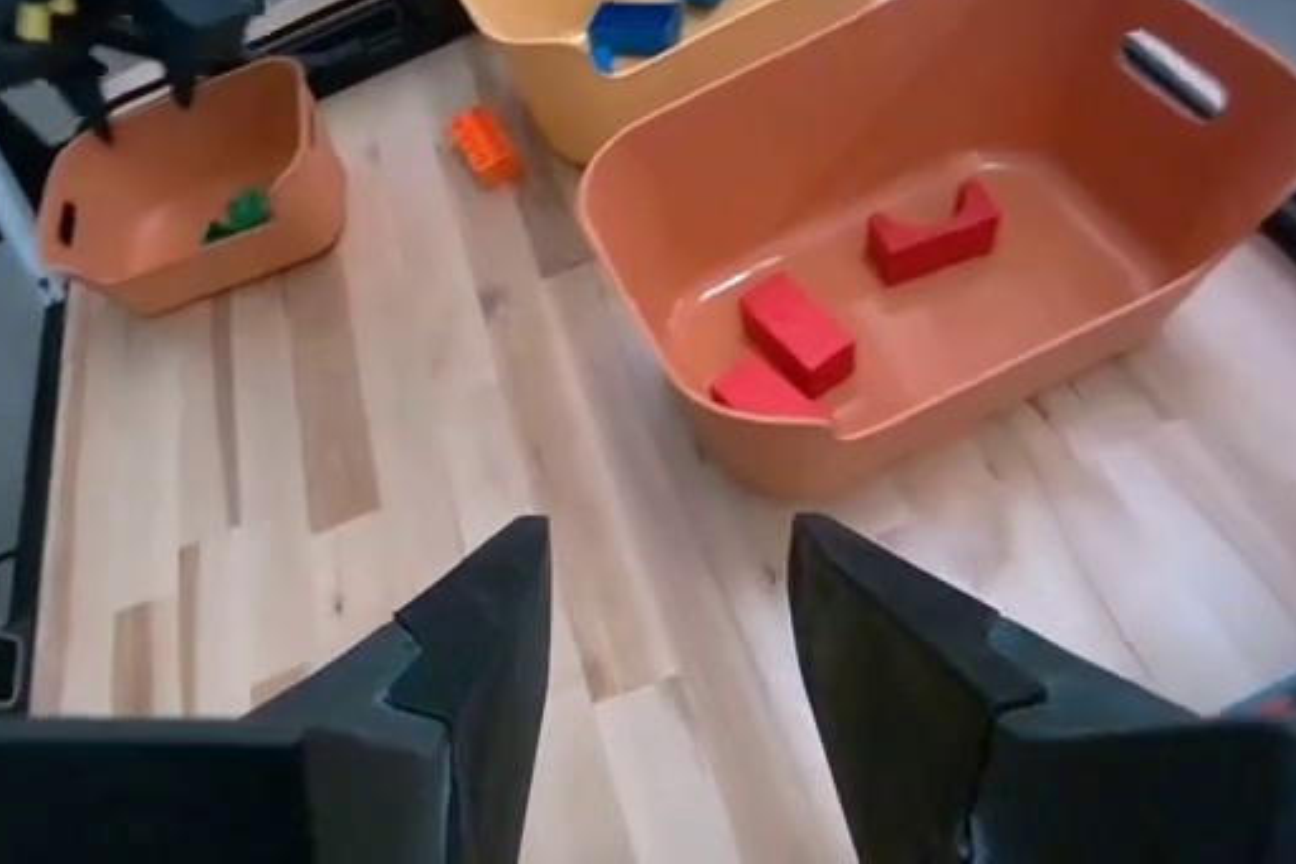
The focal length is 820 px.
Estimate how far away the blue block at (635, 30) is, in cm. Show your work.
True span ≈ 6.6 cm
Opposite edges: (589, 30), (680, 30)
Span in the image = 680 - 589 = 91 px
Distance = focal length * true span / span in the image = 820 * 6.6 / 91 = 59.5 cm
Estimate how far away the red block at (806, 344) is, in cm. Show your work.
True span ≈ 6.8 cm
Opposite edges: (751, 289), (842, 380)
Span in the image = sqrt((842 - 751)^2 + (380 - 289)^2) = 129 px
Distance = focal length * true span / span in the image = 820 * 6.8 / 129 = 43.2 cm
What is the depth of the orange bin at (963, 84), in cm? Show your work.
True span ≈ 20.2 cm
Opposite edges: (875, 7), (1058, 379)
Span in the image = sqrt((1058 - 875)^2 + (379 - 7)^2) = 415 px
Distance = focal length * true span / span in the image = 820 * 20.2 / 415 = 39.9 cm
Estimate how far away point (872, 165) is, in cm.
46.3
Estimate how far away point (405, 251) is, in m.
0.57
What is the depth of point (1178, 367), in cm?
39.2
